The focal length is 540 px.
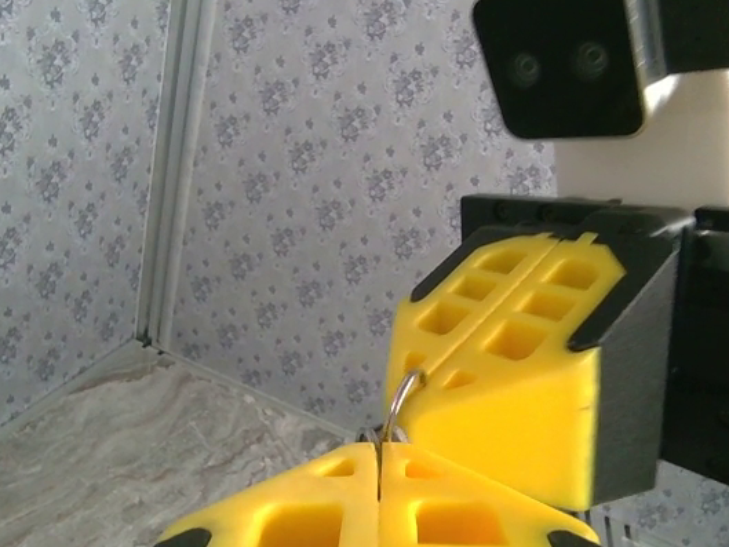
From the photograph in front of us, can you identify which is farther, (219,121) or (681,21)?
(219,121)

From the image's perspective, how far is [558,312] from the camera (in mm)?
113

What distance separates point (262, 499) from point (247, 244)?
76.8 cm

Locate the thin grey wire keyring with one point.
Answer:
(394, 403)

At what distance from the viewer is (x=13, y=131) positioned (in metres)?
0.540

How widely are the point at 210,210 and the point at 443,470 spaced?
0.786m

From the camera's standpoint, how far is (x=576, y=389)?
0.099m

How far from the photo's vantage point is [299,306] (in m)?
0.831

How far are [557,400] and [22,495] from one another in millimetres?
670

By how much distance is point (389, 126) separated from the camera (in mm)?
693

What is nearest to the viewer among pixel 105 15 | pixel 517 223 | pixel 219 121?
pixel 517 223

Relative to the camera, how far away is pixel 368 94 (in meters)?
0.687

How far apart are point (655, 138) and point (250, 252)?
28.54 inches

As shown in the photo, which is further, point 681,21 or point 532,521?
point 681,21

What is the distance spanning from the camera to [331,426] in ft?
2.710

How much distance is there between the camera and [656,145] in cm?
14.2

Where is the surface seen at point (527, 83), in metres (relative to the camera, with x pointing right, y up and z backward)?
(0.042, 0.050, -0.140)

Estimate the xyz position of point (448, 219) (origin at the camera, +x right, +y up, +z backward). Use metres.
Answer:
(0.111, 0.071, -0.713)
